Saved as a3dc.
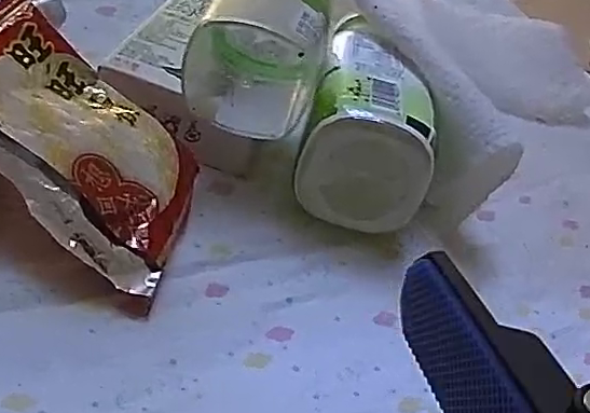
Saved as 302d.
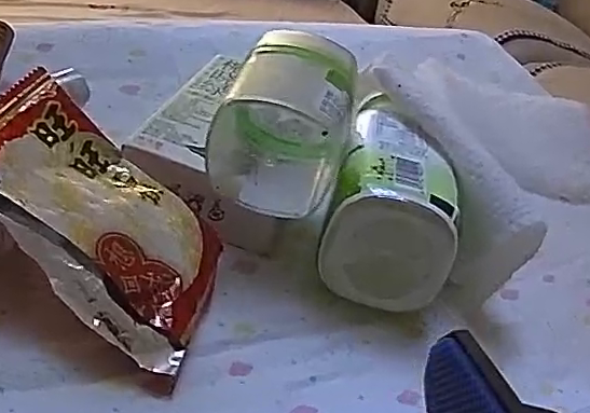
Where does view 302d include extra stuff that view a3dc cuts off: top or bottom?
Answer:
Top.
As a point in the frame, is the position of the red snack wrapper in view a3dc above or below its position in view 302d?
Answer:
Above.
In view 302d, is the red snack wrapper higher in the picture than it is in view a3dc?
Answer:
No.
